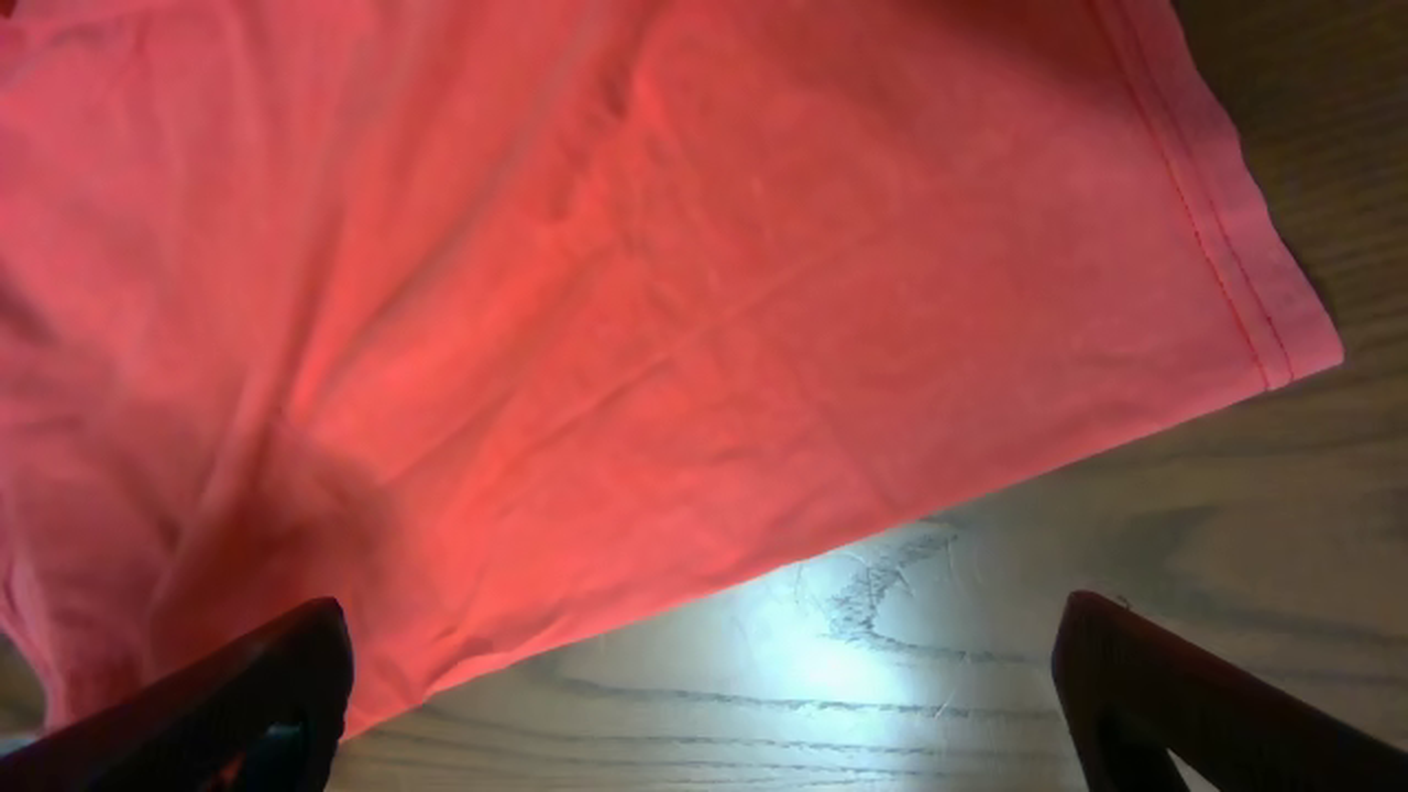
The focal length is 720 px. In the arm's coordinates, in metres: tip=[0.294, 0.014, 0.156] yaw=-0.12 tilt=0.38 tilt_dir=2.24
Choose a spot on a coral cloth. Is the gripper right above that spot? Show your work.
Coral cloth: pixel (540, 304)
Where the gripper would land: (830, 418)
Offset right in the image ≈ -0.112 m
Offset up in the image ≈ 0.038 m
Image right, in the arm's axes = (cos(yaw), sin(yaw)) = (cos(-0.12), sin(-0.12)) = (0.993, -0.120)
Image up, in the arm's axes = (-sin(yaw), cos(yaw)) = (0.120, 0.993)
Move = offset right · image right + offset up · image up = -0.112 · (0.993, -0.120) + 0.038 · (0.120, 0.993) = (-0.107, 0.051) m
Target = tip + move = (0.294, 0.014) + (-0.107, 0.051) = (0.187, 0.065) m
Distance to move = √((-0.107)² + 0.051²) = 0.119 m
Lined up (within 0.02 m)? 0.119 ≥ 0.02, so no
